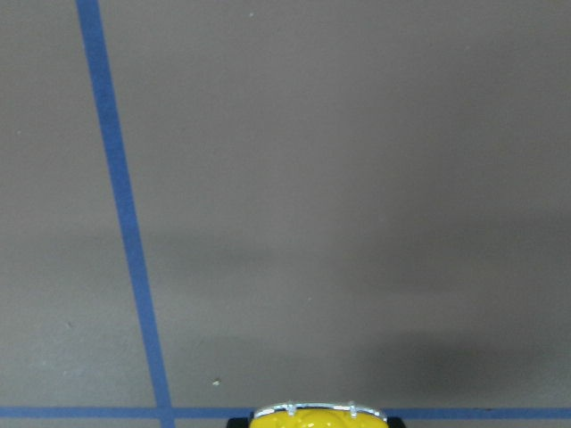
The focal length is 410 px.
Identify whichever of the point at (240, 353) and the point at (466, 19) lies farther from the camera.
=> point at (240, 353)
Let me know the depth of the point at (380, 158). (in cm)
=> 20.9
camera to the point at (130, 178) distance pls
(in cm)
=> 21.8
